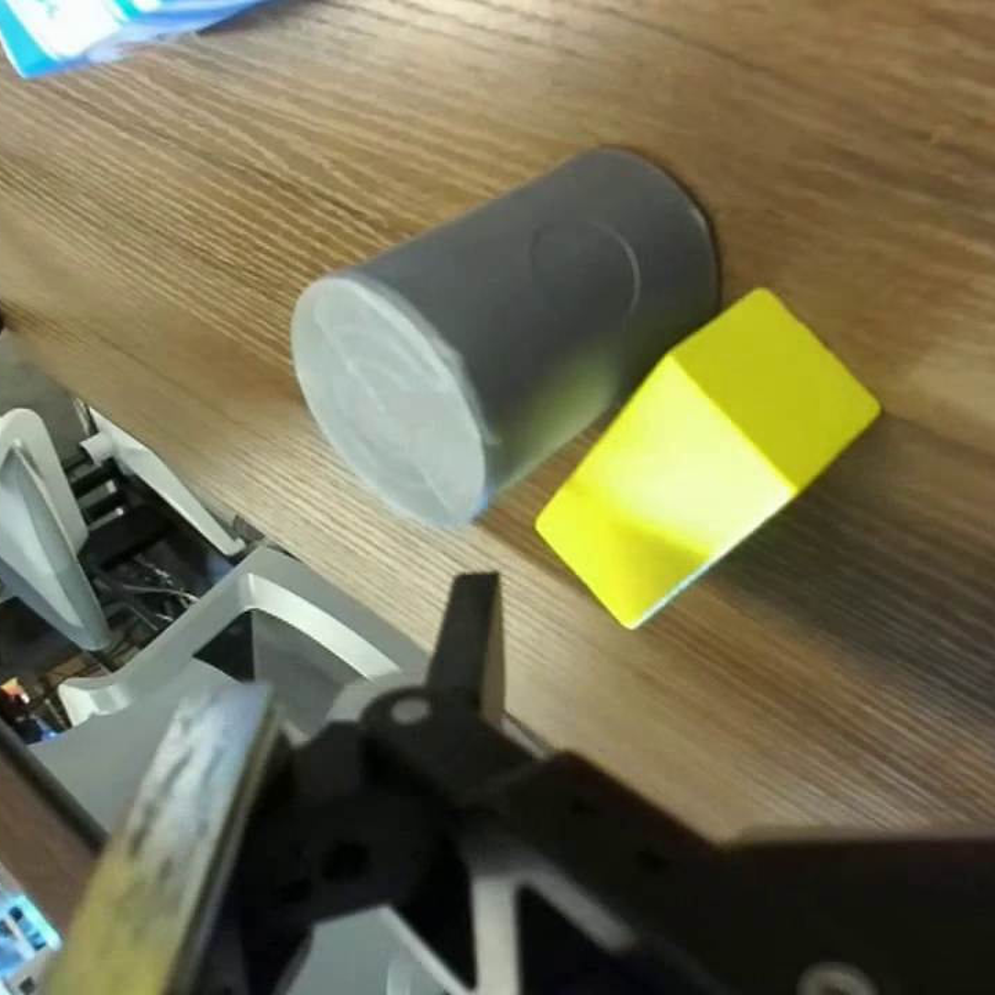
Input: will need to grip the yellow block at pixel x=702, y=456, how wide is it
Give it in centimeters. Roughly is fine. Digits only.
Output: 3
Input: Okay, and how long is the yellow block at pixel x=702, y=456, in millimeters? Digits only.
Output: 62
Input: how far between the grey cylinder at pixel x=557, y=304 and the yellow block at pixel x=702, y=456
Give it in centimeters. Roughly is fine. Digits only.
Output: 3
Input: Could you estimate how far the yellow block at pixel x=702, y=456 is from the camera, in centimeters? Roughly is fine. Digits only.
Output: 16
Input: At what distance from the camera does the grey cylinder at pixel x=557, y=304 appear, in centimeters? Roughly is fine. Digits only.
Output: 15
